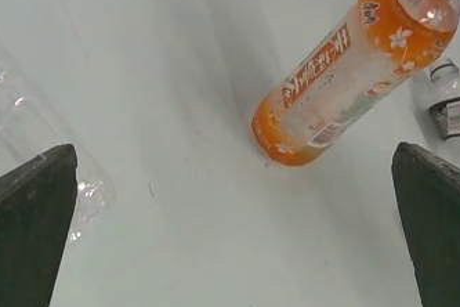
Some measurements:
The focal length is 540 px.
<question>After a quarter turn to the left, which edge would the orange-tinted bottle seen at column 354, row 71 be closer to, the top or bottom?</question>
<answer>Top</answer>
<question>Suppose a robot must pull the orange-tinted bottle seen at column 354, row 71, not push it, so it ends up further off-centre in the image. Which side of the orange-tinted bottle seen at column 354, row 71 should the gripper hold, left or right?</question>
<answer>Right</answer>
